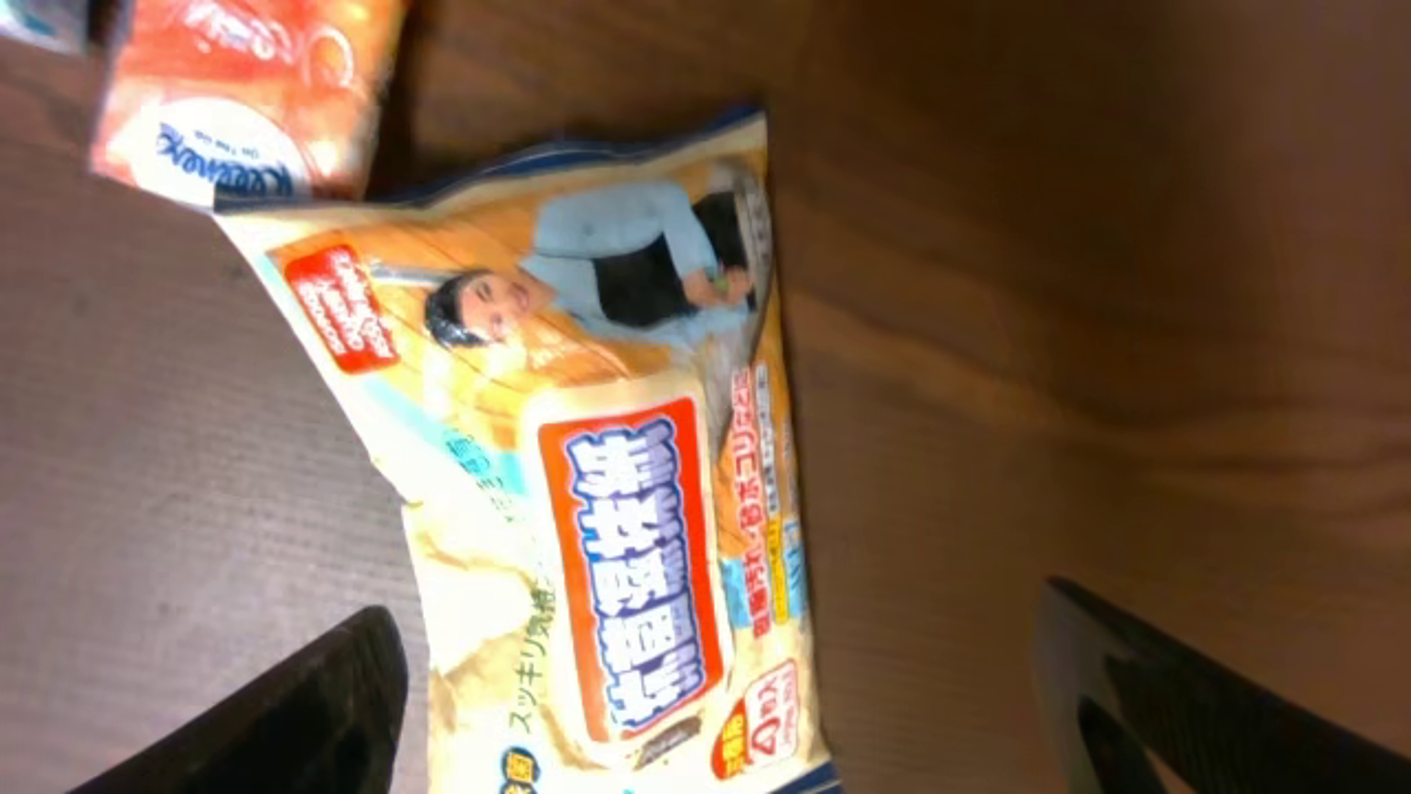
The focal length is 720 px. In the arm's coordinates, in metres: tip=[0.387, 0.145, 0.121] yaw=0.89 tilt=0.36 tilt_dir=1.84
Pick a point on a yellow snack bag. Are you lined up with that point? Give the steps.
Yellow snack bag: at (532, 316)
Spot straight below the gripper: (628, 493)
Error right in the picture: about -0.021 m
Error up in the picture: about 0.042 m
Picture right, in the arm's axes = (cos(yaw), sin(yaw)) = (cos(0.89), sin(0.89)) = (0.629, 0.777)
Picture up, in the arm's axes = (-sin(yaw), cos(yaw)) = (-0.777, 0.629)
Move = error right * picture right + error up * picture up = -0.021 * (0.629, 0.777) + 0.042 * (-0.777, 0.629) = (-0.046, 0.010) m
Target = tip + move = (0.387, 0.145) + (-0.046, 0.010) = (0.341, 0.155) m
Distance to move = sqrt((-0.046)^2 + 0.010^2) = 0.047 m
Lined up (within 0.02 m)? 0.047 >= 0.02, so no
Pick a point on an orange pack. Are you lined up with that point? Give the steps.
Orange pack: at (248, 76)
Spot straight below the gripper: (628, 493)
Error right in the picture: about -0.080 m
Error up in the picture: about 0.094 m
Picture right, in the arm's axes = (cos(yaw), sin(yaw)) = (cos(0.89), sin(0.89)) = (0.629, 0.777)
Picture up, in the arm's axes = (-sin(yaw), cos(yaw)) = (-0.777, 0.629)
Move = error right * picture right + error up * picture up = -0.080 * (0.629, 0.777) + 0.094 * (-0.777, 0.629) = (-0.123, -0.003) m
Target = tip + move = (0.387, 0.145) + (-0.123, -0.003) = (0.264, 0.142) m
Distance to move = sqrt((-0.123)^2 + (-0.003)^2) = 0.123 m
Lined up (within 0.02 m)? 0.123 >= 0.02, so no
